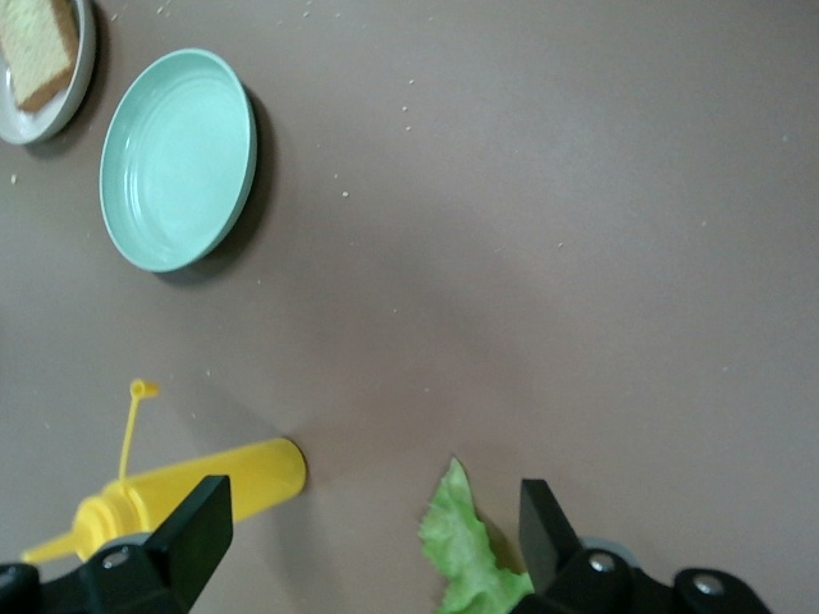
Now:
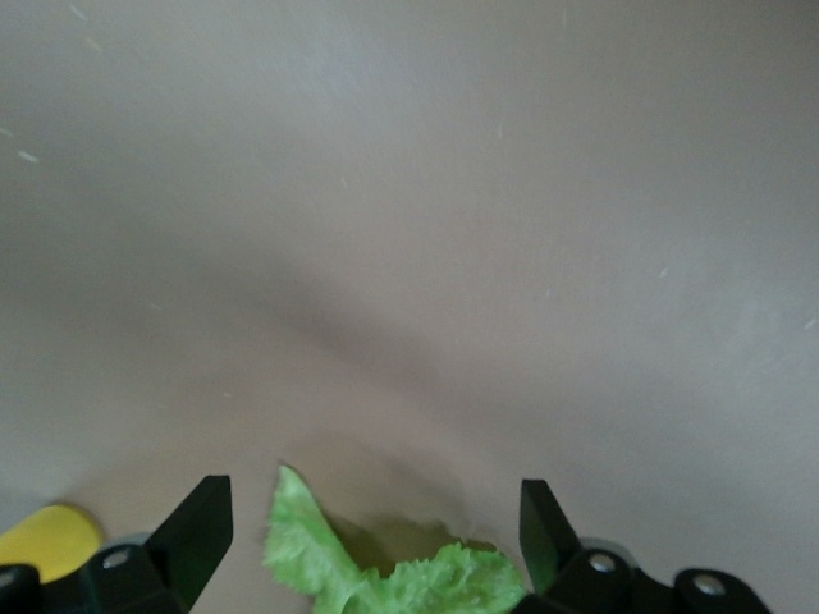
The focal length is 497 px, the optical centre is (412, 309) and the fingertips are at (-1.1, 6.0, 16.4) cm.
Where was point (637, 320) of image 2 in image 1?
out of view
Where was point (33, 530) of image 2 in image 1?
[270, 450]
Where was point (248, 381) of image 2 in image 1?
[445, 383]
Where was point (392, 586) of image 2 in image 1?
[519, 588]
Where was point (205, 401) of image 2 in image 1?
[409, 389]
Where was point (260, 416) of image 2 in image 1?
[446, 412]
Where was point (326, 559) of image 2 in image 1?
[469, 550]
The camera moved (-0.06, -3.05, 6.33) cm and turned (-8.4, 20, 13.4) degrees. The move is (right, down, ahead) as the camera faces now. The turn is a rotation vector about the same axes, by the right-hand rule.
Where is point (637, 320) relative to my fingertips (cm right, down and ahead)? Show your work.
Same point in image 1: out of view, so can't triangulate
Depth ≈ 24.0 cm
Right of the camera ≈ 11.0 cm
Down from the camera ≈ 0.6 cm
Offset = (right, down, depth) − fingertips = (11.0, 0.6, 24.0) − (-1.1, 6.0, 16.4) = (12.1, -5.4, 7.6) cm
Between the fingers? no
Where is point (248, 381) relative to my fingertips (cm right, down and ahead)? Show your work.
Same point in image 1: (445, 383)
Lens distortion: small
With the camera's turn undone = (445, 383) rotated by (8.4, -20, -13.4) degrees = (278, 322)
Shift in y = 322 − 381 = -59 px
Pixels from centre = 322 − 309 = 13 px
Depth = (focal length × move down − pixels from centre × move ahead) ÷ shift = (497 × (-3.05) − 13 × 6.33) ÷ (-59) = (-1515.85 − 82.29) ÷ (-59) = -1598.14 ÷ (-59) = 27.1 cm
Right of the camera = (x − centre x) × depth ÷ focal length = (248 − 412) × 27.1 ÷ 497 = -8.9 cm
Down from the camera = (y − centre y) × depth ÷ focal length = (381 − 309) × 27.1 ÷ 497 = 3.9 cm
Offset = (right, down, depth) − fingertips = (-8.9, 3.9, 27.1) − (-1.1, 6.0, 16.4) = (-7.8, -2.1, 10.7) cm
Between the fingers? no
